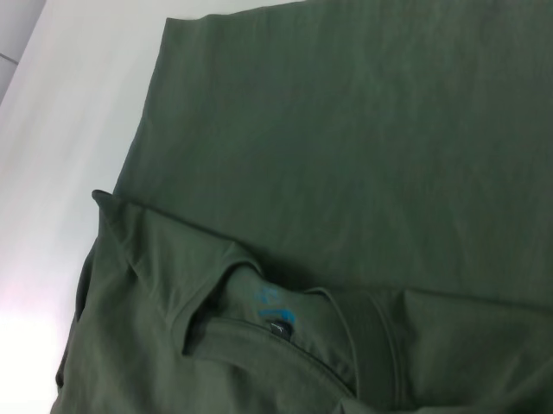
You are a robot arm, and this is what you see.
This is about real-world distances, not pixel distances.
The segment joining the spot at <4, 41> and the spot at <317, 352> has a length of 30.6 inches.
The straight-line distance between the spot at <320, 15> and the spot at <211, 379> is 11.7 inches.
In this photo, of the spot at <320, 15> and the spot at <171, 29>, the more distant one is the spot at <171, 29>.
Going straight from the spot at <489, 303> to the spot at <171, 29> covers 17.1 inches.
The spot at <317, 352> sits 13.0 inches from the camera.
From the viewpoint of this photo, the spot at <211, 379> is 15.1 inches away.
